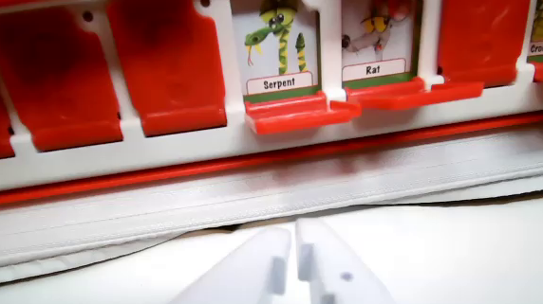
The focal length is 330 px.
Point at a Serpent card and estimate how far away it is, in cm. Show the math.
Location: (274, 27)
Edge pixels: (237, 50), (317, 39)
Size in the image = √((317 − 237)² + (50 − 39)²) = 81 px
True size ≈ 2.6 cm
Distance from the camera = focal length × true size ÷ size in the image = 330 × 2.6 ÷ 81 = 10.6 cm
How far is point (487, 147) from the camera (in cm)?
12.2
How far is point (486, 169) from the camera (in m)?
0.123
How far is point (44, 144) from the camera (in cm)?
10.0
